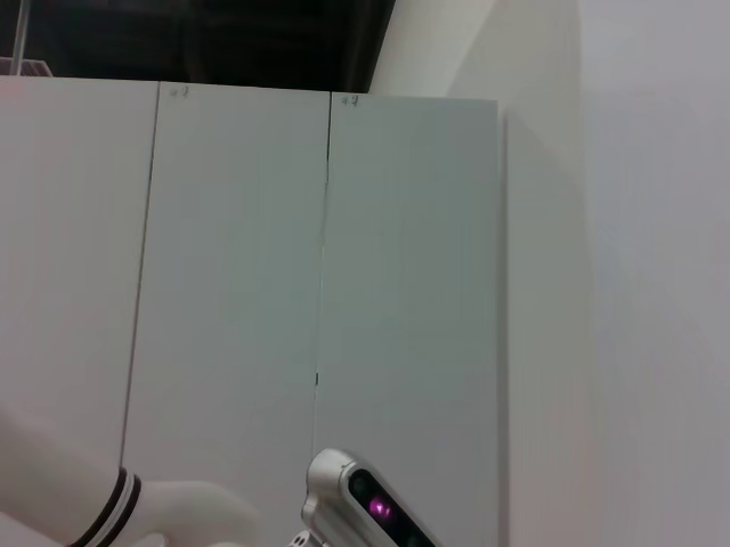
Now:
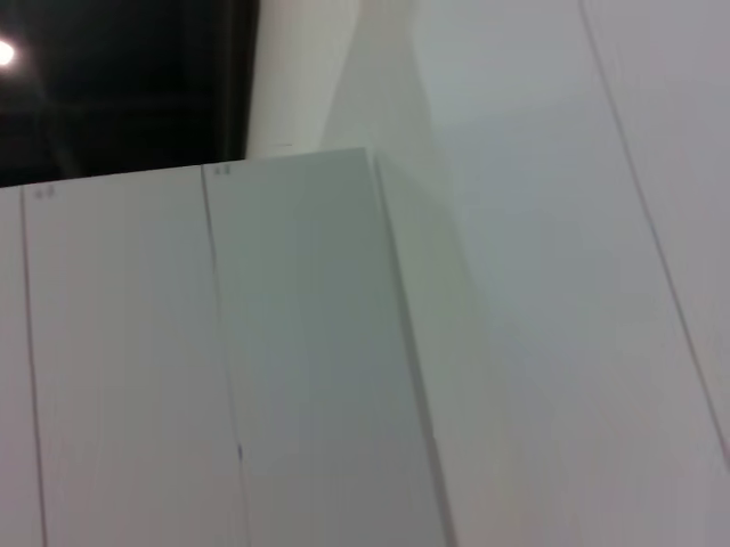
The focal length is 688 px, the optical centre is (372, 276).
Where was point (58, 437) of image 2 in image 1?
[154, 324]
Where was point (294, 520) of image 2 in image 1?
[355, 452]
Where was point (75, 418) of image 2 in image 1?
[172, 311]
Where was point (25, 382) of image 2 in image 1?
[133, 267]
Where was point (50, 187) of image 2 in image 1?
[186, 88]
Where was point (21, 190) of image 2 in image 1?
[158, 86]
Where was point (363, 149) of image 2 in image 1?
[495, 103]
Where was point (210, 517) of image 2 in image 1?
[277, 430]
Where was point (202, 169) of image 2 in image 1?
[330, 96]
